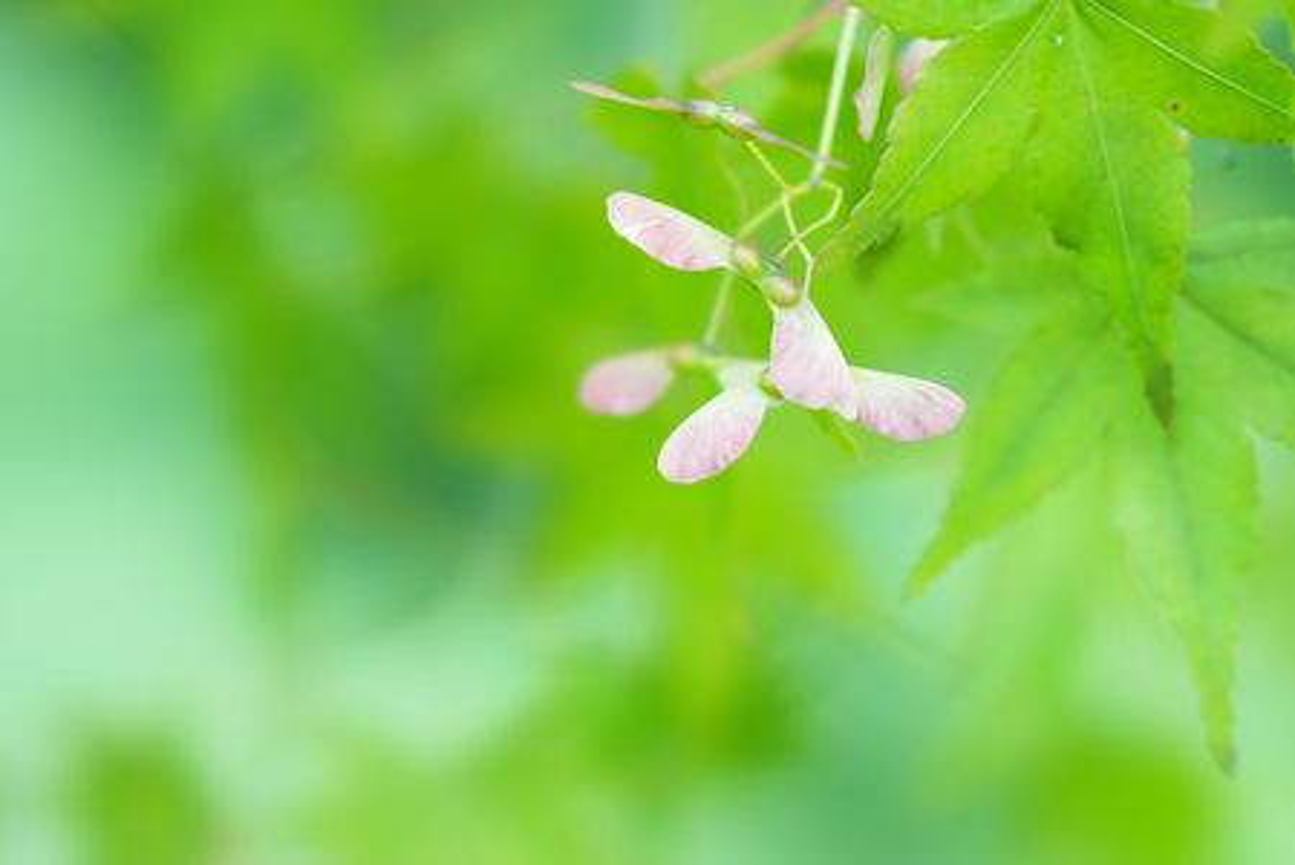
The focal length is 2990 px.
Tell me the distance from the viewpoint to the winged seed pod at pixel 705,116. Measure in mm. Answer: That's 324 mm.
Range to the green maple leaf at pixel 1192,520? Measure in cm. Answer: Estimated at 34.9 cm.
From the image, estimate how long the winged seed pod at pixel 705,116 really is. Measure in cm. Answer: 3.1 cm.
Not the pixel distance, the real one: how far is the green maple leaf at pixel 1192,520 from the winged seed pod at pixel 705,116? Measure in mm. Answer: I get 77 mm.
